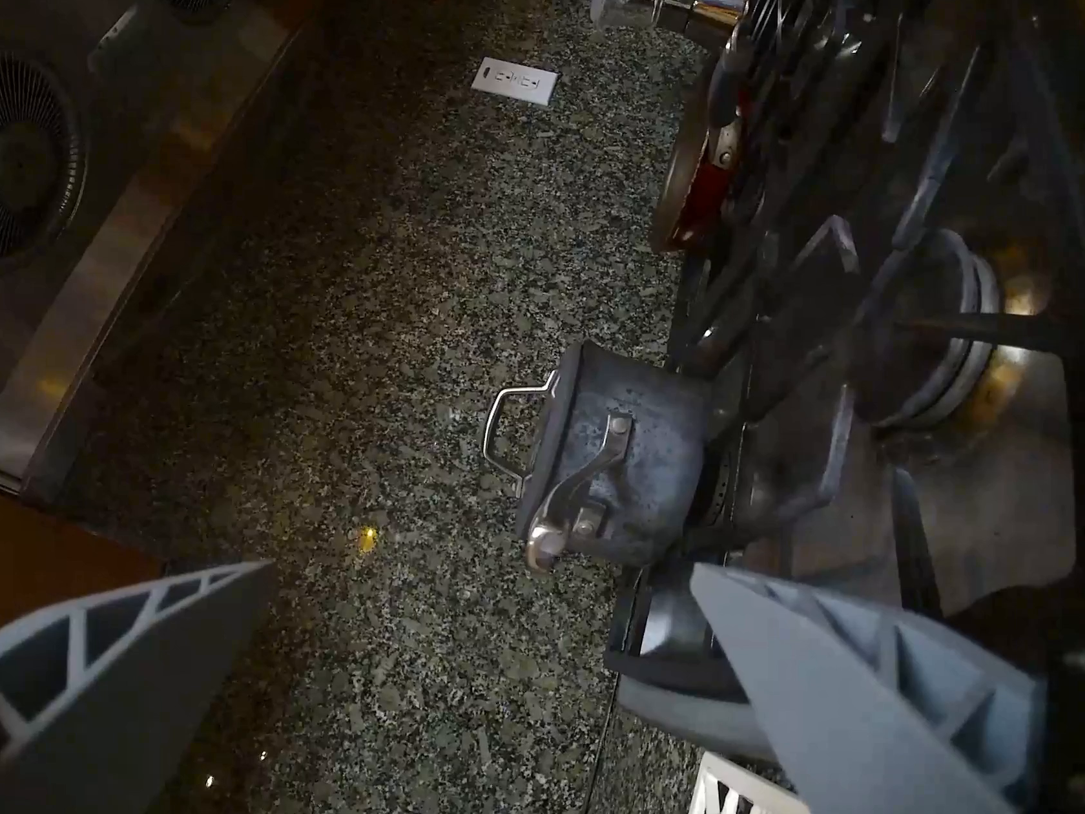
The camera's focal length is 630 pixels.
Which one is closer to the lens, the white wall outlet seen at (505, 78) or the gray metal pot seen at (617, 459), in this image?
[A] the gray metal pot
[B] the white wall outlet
A
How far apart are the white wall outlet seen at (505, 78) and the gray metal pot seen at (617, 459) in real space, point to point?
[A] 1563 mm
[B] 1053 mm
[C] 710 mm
C
